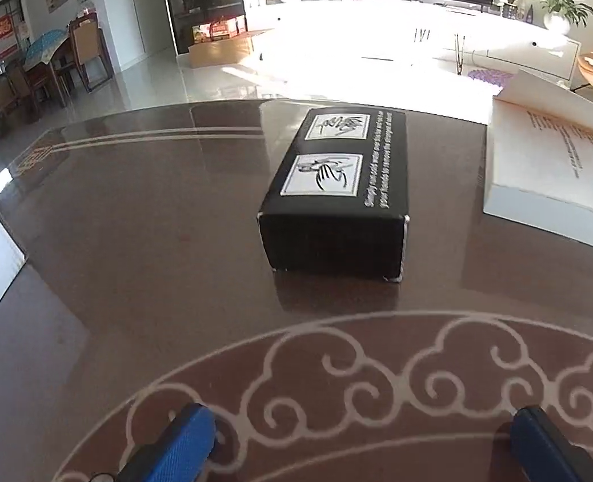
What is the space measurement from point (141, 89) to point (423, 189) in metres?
3.084

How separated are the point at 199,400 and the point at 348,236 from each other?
8.5 centimetres

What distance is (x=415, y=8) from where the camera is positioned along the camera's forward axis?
1.857 metres

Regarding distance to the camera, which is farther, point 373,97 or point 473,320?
point 373,97

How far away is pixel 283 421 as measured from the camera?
4.34 inches

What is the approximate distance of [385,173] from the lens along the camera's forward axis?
0.146m

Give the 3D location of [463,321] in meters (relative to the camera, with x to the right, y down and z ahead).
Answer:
(0.066, 0.031, 0.127)

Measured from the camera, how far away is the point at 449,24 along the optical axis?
183.1cm

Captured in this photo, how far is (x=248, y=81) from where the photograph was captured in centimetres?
216.2

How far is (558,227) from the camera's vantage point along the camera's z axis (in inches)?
5.86

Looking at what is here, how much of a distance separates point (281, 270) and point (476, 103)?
189.6 cm

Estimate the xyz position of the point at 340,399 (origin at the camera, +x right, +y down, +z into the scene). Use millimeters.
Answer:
(14, 55, 113)

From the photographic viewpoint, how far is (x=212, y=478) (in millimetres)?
98

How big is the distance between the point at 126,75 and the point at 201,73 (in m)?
1.490

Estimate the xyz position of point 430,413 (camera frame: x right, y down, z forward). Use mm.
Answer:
(45, 58, 103)

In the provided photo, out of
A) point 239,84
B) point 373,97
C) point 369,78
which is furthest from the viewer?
point 239,84

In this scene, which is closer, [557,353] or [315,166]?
[557,353]

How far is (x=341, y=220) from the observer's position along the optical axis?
0.431 ft

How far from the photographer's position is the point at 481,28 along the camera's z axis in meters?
1.757

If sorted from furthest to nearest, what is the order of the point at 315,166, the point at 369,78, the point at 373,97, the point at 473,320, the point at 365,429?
the point at 369,78 → the point at 373,97 → the point at 315,166 → the point at 473,320 → the point at 365,429

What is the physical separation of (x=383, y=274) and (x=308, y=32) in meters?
2.697

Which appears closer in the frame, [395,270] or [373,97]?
[395,270]

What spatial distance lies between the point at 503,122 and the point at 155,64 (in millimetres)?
3948
